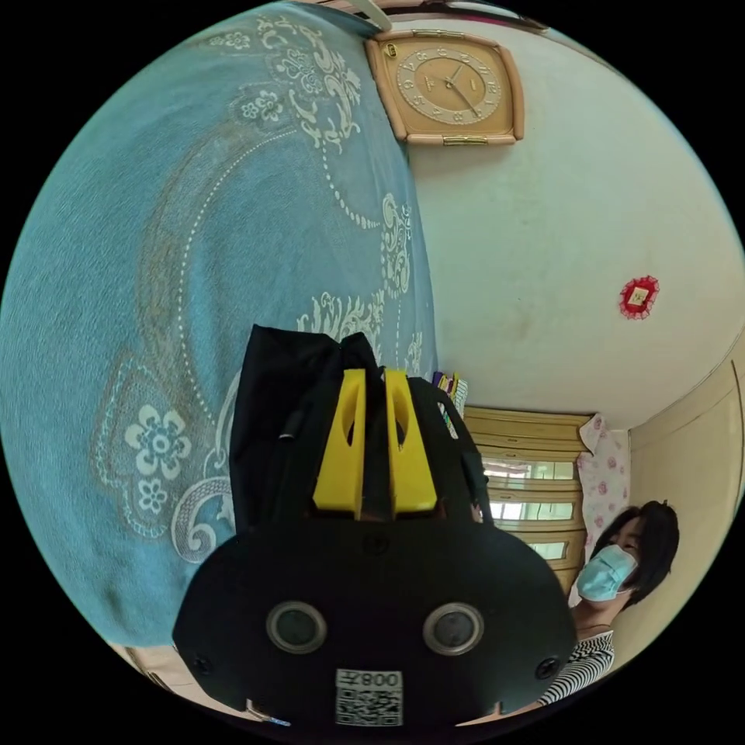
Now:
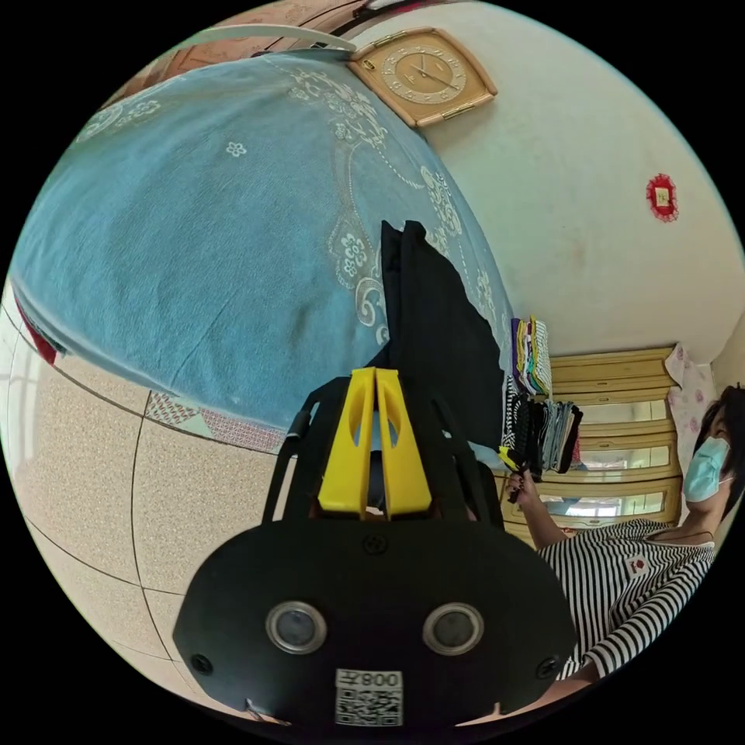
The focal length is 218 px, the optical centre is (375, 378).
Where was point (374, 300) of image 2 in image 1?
[212, 515]
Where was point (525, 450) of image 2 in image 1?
hidden
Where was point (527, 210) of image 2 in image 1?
[487, 273]
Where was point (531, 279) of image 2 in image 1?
[465, 339]
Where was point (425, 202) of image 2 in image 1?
[371, 252]
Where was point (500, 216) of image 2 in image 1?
[456, 272]
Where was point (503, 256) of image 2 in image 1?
[443, 311]
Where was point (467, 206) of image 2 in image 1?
[424, 251]
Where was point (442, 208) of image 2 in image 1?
[393, 258]
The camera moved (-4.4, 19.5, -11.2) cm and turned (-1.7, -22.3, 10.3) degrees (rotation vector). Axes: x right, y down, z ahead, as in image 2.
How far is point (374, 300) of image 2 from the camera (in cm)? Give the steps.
Match in image 1: (212, 515)
Lens distortion: too large to triangulate
Depth by eye ≈ 24.9 cm
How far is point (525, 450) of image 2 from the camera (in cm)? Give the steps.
Match in image 1: hidden, so can't triangulate
Depth by eye ≈ 96.9 cm
